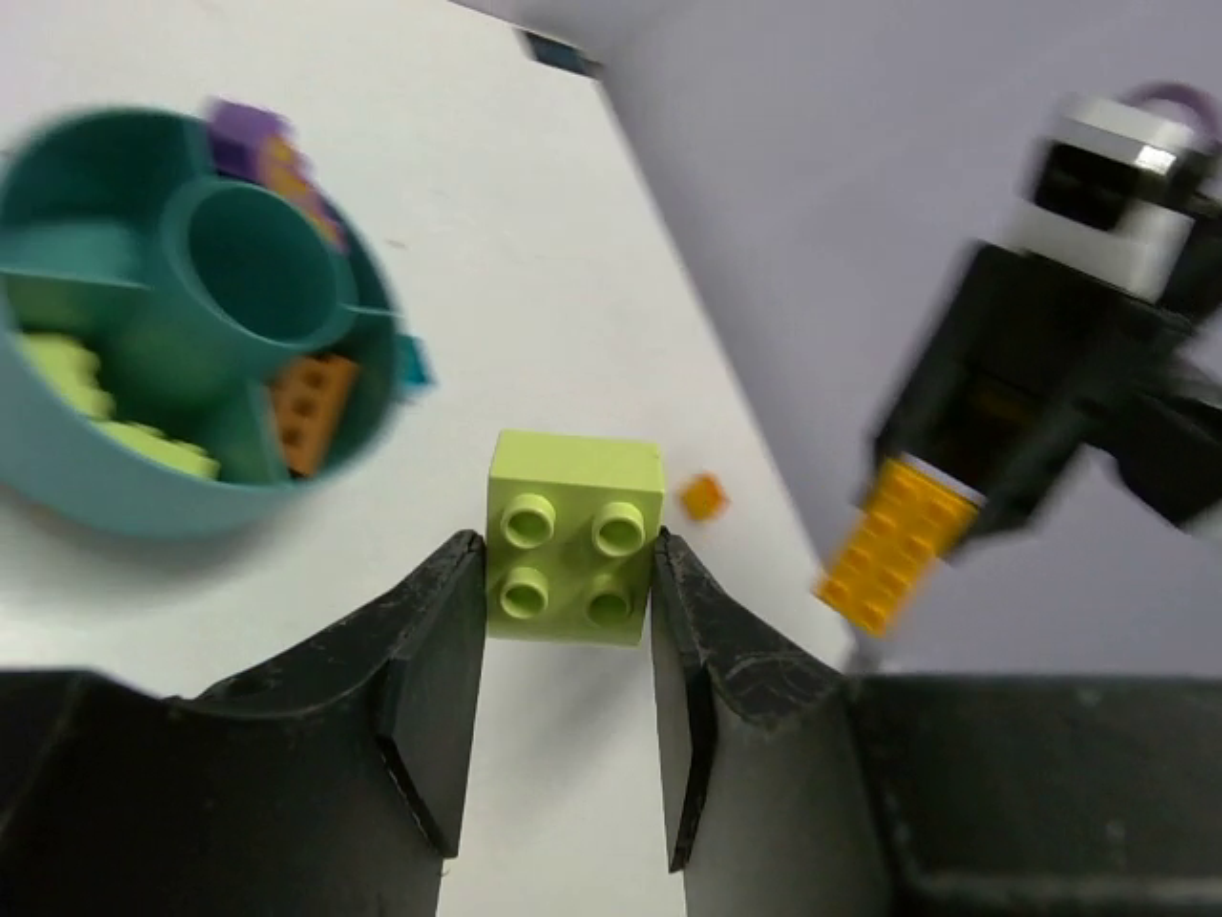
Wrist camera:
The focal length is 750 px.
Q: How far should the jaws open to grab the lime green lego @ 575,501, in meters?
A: 0.030 m
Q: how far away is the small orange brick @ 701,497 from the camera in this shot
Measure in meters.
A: 0.629 m
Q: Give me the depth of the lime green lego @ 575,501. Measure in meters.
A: 0.136 m
